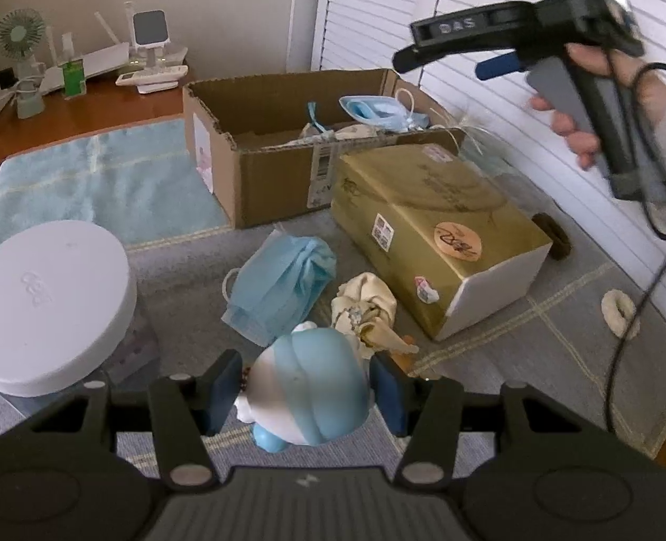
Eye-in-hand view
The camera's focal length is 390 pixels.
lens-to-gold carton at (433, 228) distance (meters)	0.220
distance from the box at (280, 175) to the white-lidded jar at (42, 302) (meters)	0.177
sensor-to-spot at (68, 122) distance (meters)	0.505
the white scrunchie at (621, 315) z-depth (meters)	0.268
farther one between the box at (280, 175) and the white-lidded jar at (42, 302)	box
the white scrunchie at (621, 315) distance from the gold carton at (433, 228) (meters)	0.205
